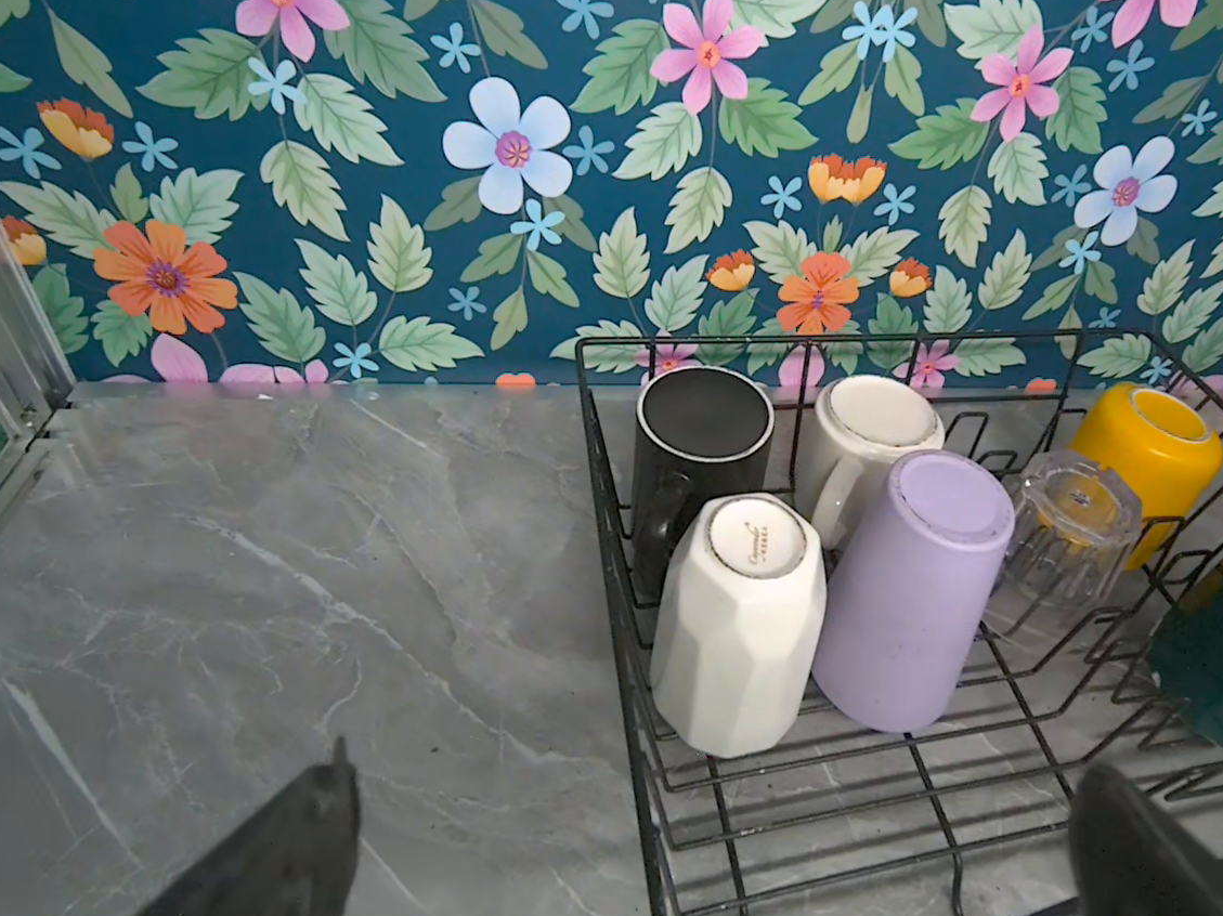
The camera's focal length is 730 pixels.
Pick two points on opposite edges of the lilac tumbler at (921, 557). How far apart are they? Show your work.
Real size: about 14.5 cm
Edge pixels: (859, 722), (960, 457)
Size in the image = sqrt((960 - 859)^2 + (722 - 457)^2) = 284 px
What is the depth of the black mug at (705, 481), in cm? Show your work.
Real size: about 7.2 cm
Edge pixels: (635, 478), (762, 485)
Size in the image = sqrt((762 - 635)^2 + (485 - 478)^2) = 127 px
Depth = focal length * real size / size in the image = 730 * 7.2 / 127 = 41.4 cm
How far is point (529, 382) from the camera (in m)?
0.625
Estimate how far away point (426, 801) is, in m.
0.361
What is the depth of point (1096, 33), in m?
0.529
